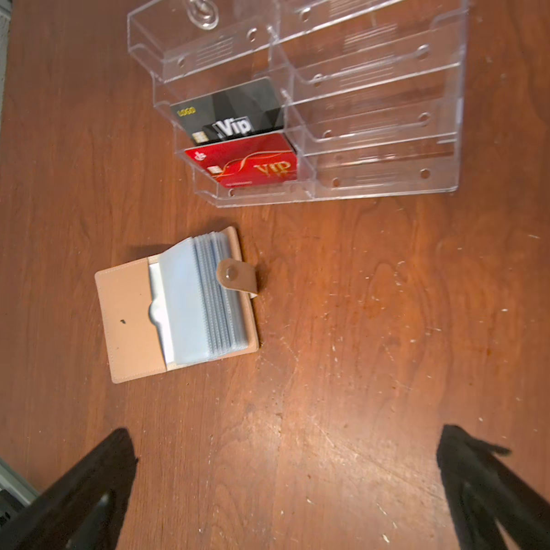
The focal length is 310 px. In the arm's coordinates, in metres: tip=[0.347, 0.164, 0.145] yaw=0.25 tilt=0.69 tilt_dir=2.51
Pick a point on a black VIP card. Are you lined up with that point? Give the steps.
Black VIP card: at (235, 113)
Going straight down, the gripper lands at: (380, 358)
Error right in the picture ≈ -0.082 m
Error up in the picture ≈ 0.154 m
Picture right, in the arm's axes = (cos(yaw), sin(yaw)) = (cos(0.25), sin(0.25)) = (0.969, 0.247)
Picture up, in the arm's axes = (-sin(yaw), cos(yaw)) = (-0.247, 0.969)
Move = error right · picture right + error up · picture up = -0.082 · (0.969, 0.247) + 0.154 · (-0.247, 0.969) = (-0.117, 0.129) m
Goal = tip + move = (0.347, 0.164) + (-0.117, 0.129) = (0.230, 0.293) m
Length of the move = √((-0.117)² + 0.129²) = 0.174 m
Lined up (within 0.02 m)? 0.174 ≥ 0.02, so no
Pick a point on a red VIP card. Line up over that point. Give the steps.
Red VIP card: at (249, 161)
Going straight down, the gripper lands at: (380, 358)
Error right in the picture ≈ -0.090 m
Error up in the picture ≈ 0.134 m
Picture right, in the arm's axes = (cos(yaw), sin(yaw)) = (cos(0.25), sin(0.25)) = (0.969, 0.247)
Picture up, in the arm's axes = (-sin(yaw), cos(yaw)) = (-0.247, 0.969)
Move = error right · picture right + error up · picture up = -0.090 · (0.969, 0.247) + 0.134 · (-0.247, 0.969) = (-0.120, 0.108) m
Goal = tip + move = (0.347, 0.164) + (-0.120, 0.108) = (0.227, 0.272) m
Length of the move = √((-0.120)² + 0.108²) = 0.161 m
Lined up before moving (within 0.02 m)? 0.161 ≥ 0.02, so no
